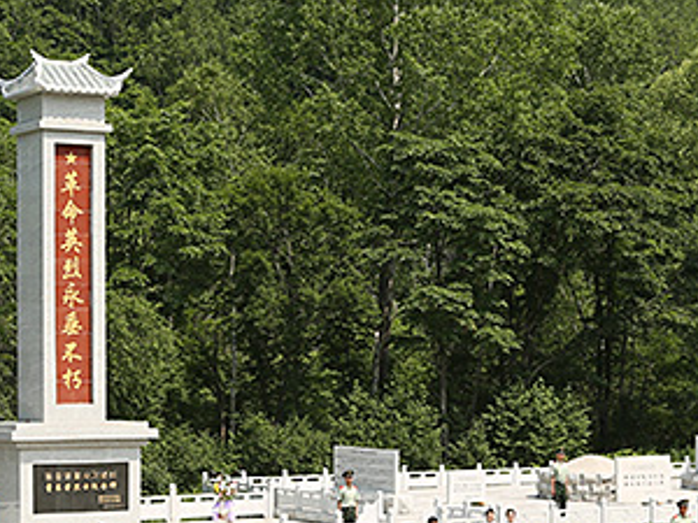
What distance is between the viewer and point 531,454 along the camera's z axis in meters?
49.5

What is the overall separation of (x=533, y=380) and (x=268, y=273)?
10.0 metres

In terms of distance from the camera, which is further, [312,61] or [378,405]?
[312,61]

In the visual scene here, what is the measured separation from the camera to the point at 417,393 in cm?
5275

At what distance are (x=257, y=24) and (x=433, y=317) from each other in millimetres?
16684

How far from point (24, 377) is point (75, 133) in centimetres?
523

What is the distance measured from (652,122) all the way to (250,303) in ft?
49.0

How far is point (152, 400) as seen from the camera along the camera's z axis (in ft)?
155

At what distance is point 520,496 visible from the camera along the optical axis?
1630 inches

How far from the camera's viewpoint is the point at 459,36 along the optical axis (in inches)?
2129

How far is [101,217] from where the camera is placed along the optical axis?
34981 mm

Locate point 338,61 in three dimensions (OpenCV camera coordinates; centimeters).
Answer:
(-34, -688, 5643)

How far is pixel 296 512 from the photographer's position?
36.7 metres

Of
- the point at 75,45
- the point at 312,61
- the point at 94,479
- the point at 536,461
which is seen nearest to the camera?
the point at 94,479

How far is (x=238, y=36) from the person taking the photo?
209 feet

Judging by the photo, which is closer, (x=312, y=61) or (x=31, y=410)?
(x=31, y=410)

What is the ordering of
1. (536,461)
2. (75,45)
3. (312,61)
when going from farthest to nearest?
(75,45) → (312,61) → (536,461)

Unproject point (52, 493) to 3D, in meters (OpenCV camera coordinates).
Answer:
(-6.00, 4.73, 33.35)

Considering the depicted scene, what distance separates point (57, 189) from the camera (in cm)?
3450

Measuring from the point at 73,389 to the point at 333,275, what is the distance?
19350 mm

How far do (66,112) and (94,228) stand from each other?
250 centimetres

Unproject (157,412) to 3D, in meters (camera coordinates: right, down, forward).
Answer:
(-5.64, 4.47, 48.35)

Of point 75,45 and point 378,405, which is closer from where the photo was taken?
point 378,405
